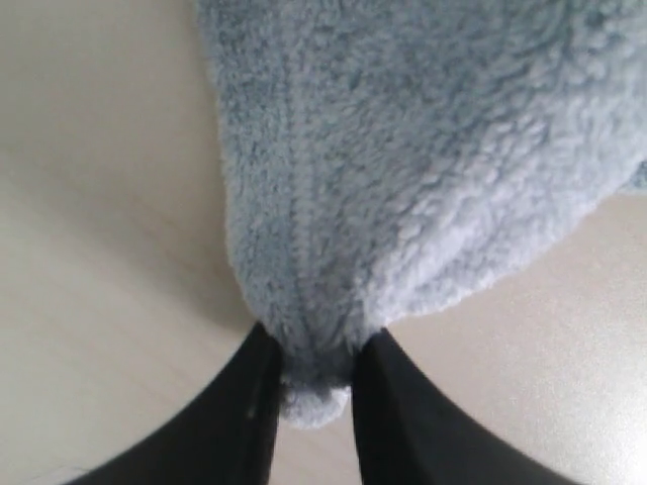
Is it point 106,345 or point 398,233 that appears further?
point 106,345

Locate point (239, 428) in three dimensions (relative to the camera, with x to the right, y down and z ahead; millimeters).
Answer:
(-12, 30, 72)

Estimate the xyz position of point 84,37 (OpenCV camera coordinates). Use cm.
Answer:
(-5.0, -3.9, 10.6)

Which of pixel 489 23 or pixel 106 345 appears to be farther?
pixel 106 345

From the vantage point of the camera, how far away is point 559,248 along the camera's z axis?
13.4 centimetres

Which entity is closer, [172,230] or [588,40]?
[588,40]

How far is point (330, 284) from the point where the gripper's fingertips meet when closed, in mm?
23

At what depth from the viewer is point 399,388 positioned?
8.6 cm

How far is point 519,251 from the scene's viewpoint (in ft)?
0.393

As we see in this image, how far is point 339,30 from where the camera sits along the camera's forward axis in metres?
0.103

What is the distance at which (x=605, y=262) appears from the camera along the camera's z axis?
13.7 centimetres

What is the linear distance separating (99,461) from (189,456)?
0.100m

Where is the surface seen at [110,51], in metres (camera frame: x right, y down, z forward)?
(-0.045, -0.036, 0.108)

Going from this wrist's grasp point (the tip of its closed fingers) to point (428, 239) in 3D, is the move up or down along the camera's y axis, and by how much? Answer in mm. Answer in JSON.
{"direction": "up", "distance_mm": 28}

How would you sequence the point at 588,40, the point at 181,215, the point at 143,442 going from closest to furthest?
the point at 143,442
the point at 588,40
the point at 181,215

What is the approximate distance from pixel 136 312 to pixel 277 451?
6.0 cm

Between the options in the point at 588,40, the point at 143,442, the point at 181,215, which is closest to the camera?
the point at 143,442

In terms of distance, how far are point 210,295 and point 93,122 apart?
0.050m

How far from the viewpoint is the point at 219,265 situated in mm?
127

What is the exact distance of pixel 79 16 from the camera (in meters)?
0.105

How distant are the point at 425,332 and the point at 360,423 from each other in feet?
0.135

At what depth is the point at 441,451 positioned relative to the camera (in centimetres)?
6.7

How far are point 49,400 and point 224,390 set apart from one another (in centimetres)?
8.0

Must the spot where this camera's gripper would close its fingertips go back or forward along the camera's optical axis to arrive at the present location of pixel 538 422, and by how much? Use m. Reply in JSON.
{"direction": "forward", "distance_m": 0.035}

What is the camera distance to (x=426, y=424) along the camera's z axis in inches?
2.94

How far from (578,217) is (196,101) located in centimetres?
9.5

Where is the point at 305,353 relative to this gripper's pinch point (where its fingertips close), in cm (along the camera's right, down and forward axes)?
(-0.3, -0.3, -1.3)
